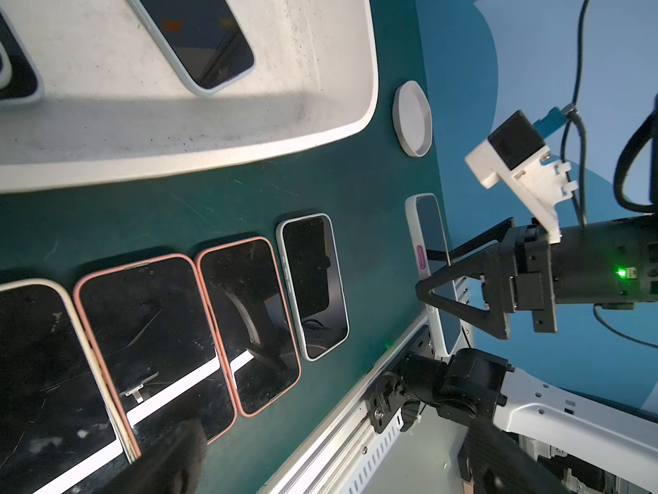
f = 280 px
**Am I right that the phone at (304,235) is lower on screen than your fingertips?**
No

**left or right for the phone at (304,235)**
Left

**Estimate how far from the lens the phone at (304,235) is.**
0.304 meters

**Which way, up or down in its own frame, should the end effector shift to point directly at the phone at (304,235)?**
Down

